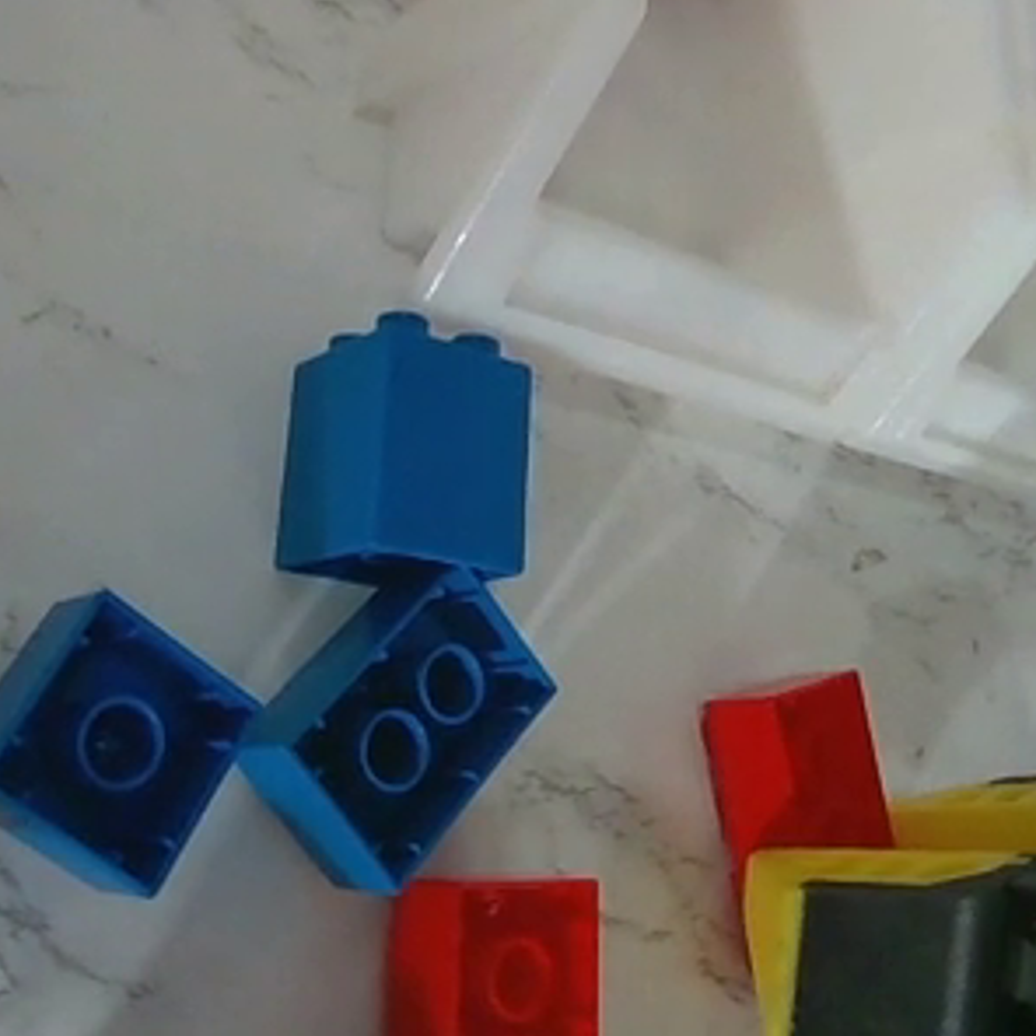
Ignoring the half of the frame that the blue brick @ (103, 743) is in, which half remains to look at, right or left?
Answer: right
Listing the blue brick @ (103, 743) and the red lego @ (491, 960) by position from left to right, someone accidentally reversed the order. Which ended up first, the blue brick @ (103, 743) or the red lego @ (491, 960)?
Answer: the red lego
